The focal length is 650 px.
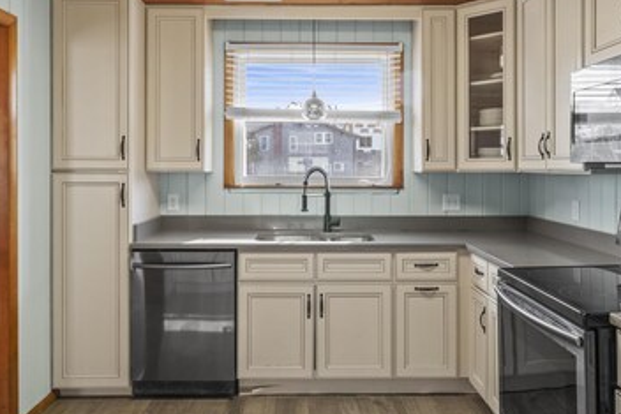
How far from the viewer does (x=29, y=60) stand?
3236 millimetres

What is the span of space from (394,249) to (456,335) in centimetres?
58

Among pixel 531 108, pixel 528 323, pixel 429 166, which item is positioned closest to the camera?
pixel 528 323

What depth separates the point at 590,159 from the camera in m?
2.36

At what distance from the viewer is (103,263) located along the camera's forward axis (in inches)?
140

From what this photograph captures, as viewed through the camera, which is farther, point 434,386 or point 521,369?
point 434,386

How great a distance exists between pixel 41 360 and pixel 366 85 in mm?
2472

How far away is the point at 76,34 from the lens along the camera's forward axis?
3499 millimetres

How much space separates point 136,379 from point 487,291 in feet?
6.32

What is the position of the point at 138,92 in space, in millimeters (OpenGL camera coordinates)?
(-972, 652, -3649)

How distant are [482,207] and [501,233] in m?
0.21

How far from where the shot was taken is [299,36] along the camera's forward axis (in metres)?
4.11

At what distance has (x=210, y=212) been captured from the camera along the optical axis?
415 cm

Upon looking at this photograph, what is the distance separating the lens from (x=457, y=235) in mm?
3962

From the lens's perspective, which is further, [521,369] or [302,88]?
[302,88]

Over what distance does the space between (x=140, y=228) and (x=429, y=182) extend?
181 centimetres

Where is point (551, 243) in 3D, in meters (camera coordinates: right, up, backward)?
(1.31, -0.20, -3.54)

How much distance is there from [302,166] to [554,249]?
1635 millimetres

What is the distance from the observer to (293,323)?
3.60 metres

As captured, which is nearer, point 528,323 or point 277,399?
point 528,323

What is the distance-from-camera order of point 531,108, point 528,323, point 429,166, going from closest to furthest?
point 528,323 → point 531,108 → point 429,166

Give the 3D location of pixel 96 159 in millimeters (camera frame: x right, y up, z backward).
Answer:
(-1163, 262, -3528)

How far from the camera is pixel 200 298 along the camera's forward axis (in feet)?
11.7
